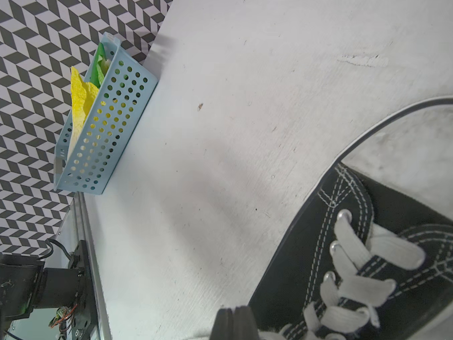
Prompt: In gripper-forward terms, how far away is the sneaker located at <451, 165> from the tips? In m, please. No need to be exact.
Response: Around 0.05 m forward.

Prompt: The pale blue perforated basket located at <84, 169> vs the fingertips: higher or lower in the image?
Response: The pale blue perforated basket located at <84, 169> is higher in the image.

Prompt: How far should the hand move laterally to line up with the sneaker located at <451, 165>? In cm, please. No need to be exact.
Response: My estimate is 12 cm to the right.

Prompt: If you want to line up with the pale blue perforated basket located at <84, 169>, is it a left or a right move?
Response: The answer is left.

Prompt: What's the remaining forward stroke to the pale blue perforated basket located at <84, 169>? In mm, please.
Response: Roughly 330 mm ahead of the tips.

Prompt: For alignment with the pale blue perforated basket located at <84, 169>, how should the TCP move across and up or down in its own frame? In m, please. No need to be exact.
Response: The gripper should go 0.25 m to the left and 0.08 m down.

